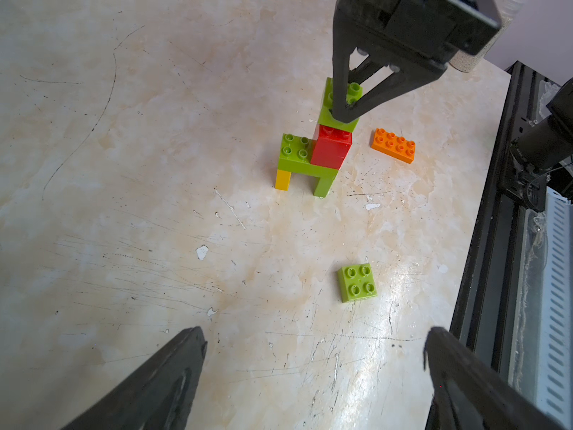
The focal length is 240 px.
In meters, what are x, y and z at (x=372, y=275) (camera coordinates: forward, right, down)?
(0.247, 0.092, 0.060)

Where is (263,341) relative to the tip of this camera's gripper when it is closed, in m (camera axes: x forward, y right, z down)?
(0.131, -0.030, 0.061)

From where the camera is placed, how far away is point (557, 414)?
220 mm

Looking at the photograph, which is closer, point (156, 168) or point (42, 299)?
point (42, 299)

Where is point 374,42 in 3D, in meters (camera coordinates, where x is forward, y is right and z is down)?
(0.113, 0.045, -0.081)

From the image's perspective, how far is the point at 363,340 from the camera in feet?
0.771

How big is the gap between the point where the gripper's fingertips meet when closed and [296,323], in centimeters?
14.8

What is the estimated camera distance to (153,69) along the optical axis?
0.346 metres

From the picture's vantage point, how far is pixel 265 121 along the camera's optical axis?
33.3 centimetres

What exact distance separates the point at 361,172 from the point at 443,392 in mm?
266

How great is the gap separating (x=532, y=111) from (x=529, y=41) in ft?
0.644

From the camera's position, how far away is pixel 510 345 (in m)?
0.242

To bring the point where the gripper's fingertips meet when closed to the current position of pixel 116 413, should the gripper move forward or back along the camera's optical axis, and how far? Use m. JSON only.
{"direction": "back", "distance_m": 0.031}

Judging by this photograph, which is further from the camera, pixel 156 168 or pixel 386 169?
pixel 386 169

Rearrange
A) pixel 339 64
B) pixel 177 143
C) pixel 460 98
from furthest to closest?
pixel 460 98 → pixel 177 143 → pixel 339 64

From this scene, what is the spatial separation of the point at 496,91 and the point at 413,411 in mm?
566

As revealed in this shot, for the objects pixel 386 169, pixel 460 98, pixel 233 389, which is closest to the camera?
pixel 233 389

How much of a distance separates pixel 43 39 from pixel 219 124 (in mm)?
255

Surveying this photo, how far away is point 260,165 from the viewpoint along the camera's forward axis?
303 mm

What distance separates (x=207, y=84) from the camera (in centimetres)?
34.8

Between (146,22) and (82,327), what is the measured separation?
40.5 cm

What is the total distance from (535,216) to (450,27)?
381mm

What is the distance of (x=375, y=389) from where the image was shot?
0.721 feet

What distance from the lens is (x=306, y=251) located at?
10.44 inches

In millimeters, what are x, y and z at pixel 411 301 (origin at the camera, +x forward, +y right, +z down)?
(255, 139, 89)

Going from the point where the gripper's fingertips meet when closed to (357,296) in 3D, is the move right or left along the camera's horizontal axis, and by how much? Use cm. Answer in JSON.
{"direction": "right", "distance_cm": 6.1}

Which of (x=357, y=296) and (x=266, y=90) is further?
(x=266, y=90)
